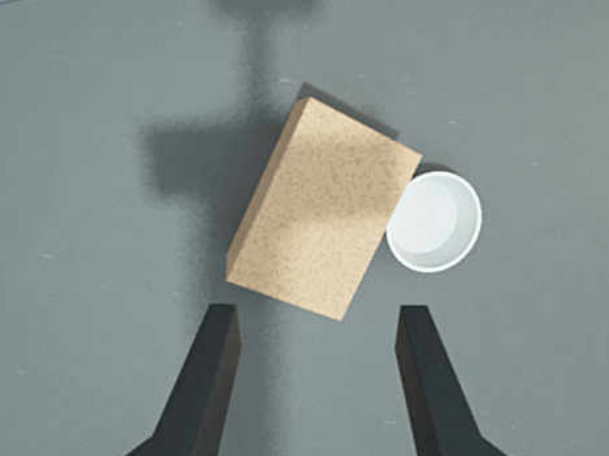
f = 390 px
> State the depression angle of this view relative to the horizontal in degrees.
72
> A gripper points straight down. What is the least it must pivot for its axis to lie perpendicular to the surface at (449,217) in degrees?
1
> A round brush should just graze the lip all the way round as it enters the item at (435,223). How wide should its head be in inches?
3
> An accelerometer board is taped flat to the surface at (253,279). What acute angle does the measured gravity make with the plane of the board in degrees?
90
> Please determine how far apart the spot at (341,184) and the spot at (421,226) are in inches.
4
